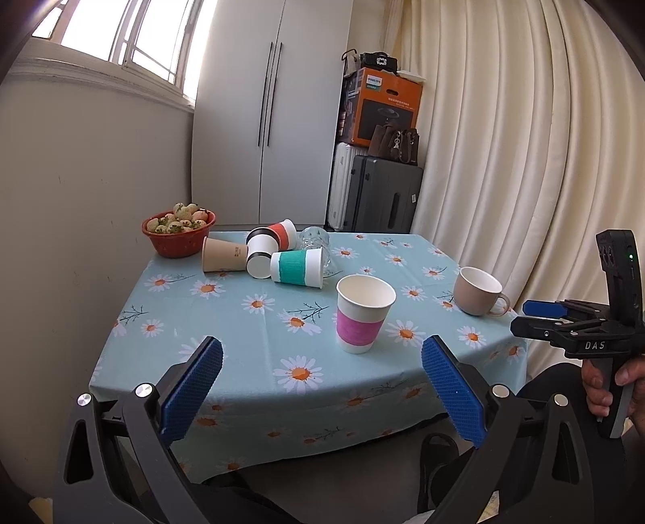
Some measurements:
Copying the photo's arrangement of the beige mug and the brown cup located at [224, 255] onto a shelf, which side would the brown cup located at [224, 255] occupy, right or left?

Left

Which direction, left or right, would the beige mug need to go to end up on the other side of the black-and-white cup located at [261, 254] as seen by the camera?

Left

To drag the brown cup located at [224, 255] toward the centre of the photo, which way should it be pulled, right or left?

Right

